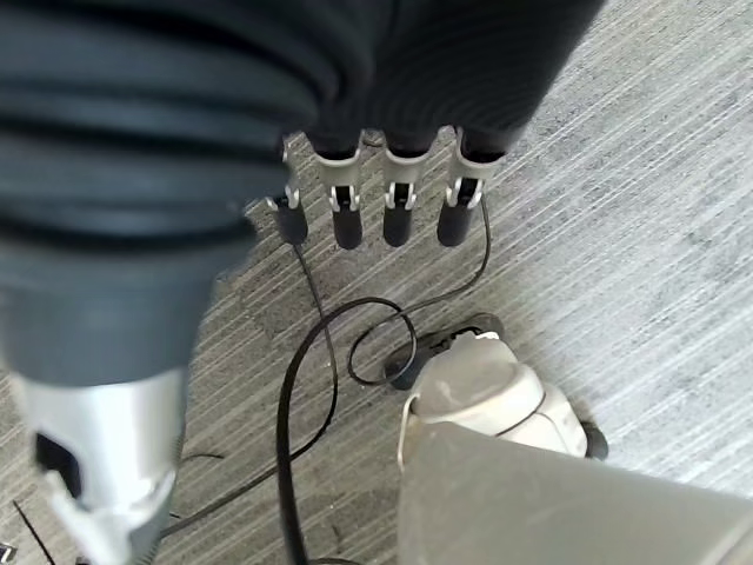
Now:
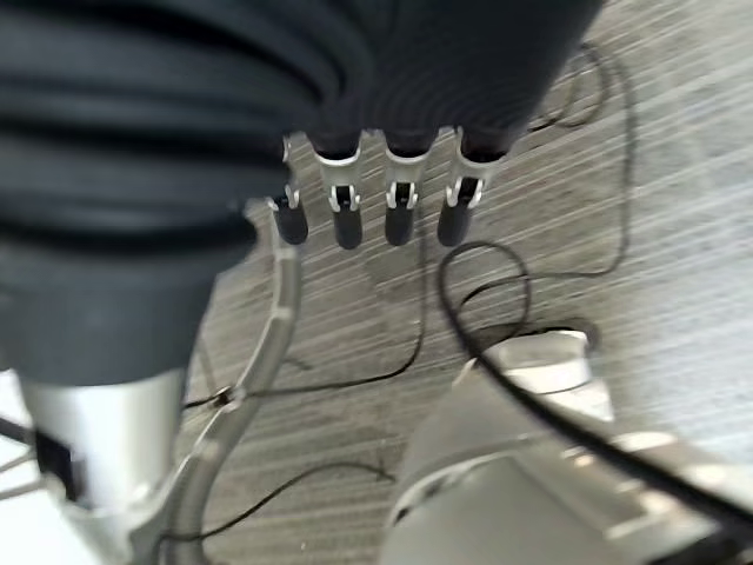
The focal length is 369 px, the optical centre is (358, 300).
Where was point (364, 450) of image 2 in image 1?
[314, 524]
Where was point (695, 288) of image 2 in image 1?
[567, 257]
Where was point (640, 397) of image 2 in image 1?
[555, 369]
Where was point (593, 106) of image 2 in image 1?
hidden
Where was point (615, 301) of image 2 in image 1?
[505, 288]
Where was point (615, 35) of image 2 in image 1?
hidden
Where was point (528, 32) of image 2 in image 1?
on the gripper
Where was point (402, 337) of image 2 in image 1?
[319, 385]
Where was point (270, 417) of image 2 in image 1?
[193, 529]
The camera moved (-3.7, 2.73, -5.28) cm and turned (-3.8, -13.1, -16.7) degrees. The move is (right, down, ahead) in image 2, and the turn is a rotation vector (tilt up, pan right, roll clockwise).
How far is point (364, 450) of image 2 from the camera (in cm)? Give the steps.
Match in image 1: (314, 524)
Lens distortion: small
Corrected for the turn = (314, 524) rotated by (3.8, 13.1, 16.7) degrees = (342, 479)
Shift in y = 479 - 450 = 29 px
Pixels from centre = 479 - 300 = 179 px
Depth = (focal length * move down - pixels from centre * move ahead) / shift = (369 * 2.73 - 179 * (-5.28)) / 29 = (1007.37 - (-945.12)) / 29 = 1952.49 / 29 = 67.3 cm
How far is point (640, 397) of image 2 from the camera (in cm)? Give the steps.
Match in image 1: (555, 369)
Lens distortion: small
Corrected for the turn = (555, 369) rotated by (3.8, 13.1, 16.7) degrees = (644, 428)
Shift in y = 428 - 397 = 31 px
Pixels from centre = 428 - 300 = 128 px
Depth = (focal length * move down - pixels from centre * move ahead) / shift = (369 * 2.73 - 128 * (-5.28)) / 31 = (1007.37 - (-675.84)) / 31 = 1683.21 / 31 = 54.3 cm
